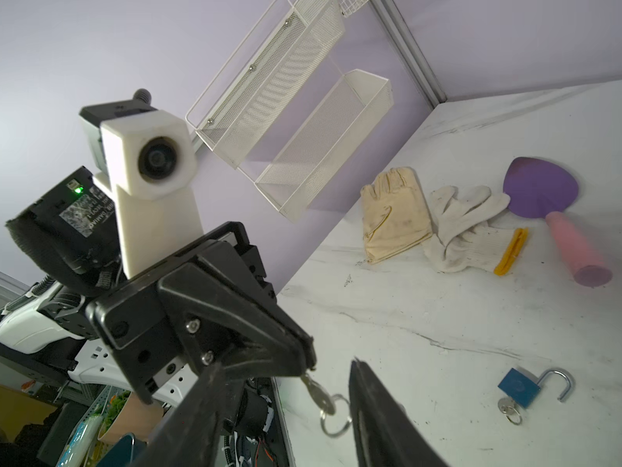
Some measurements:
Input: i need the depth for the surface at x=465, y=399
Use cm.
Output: 31.9
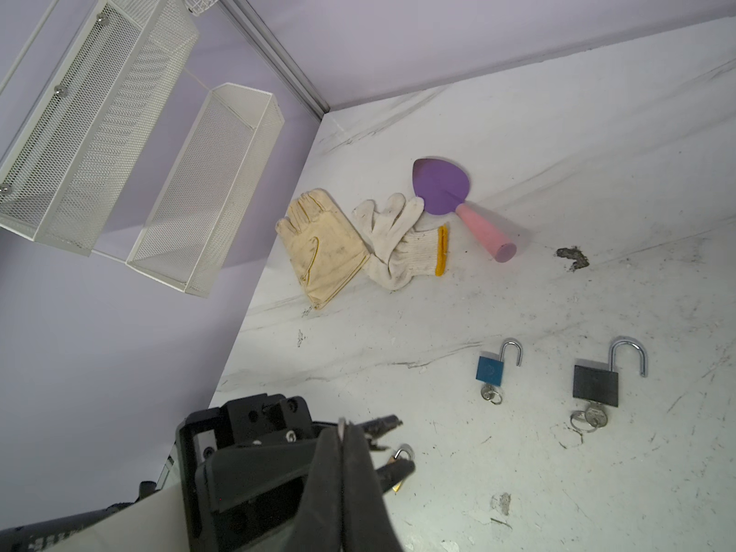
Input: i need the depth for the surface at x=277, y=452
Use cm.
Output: 12.6
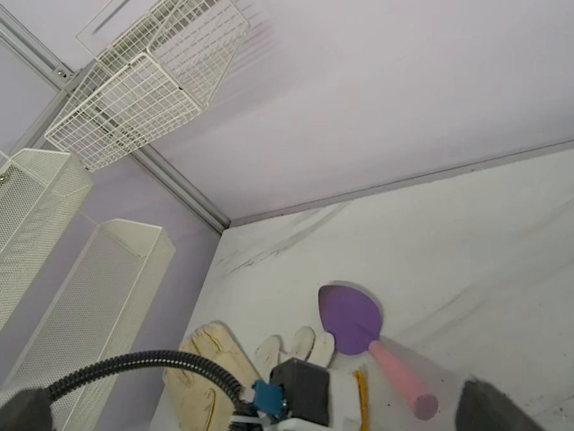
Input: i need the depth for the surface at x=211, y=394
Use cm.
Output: 65.8
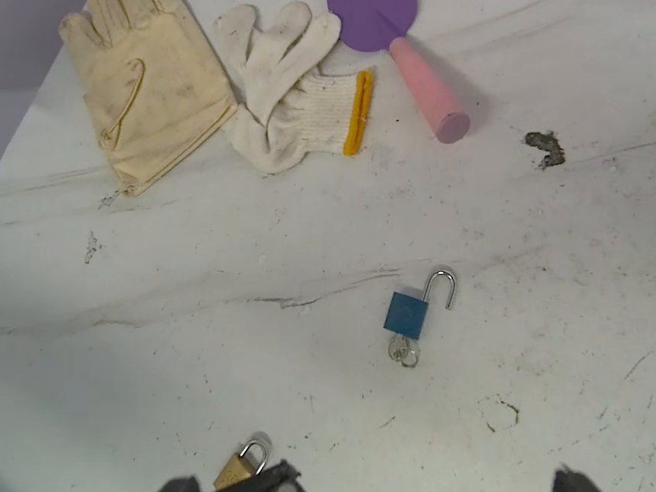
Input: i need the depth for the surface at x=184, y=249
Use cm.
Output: 44.2
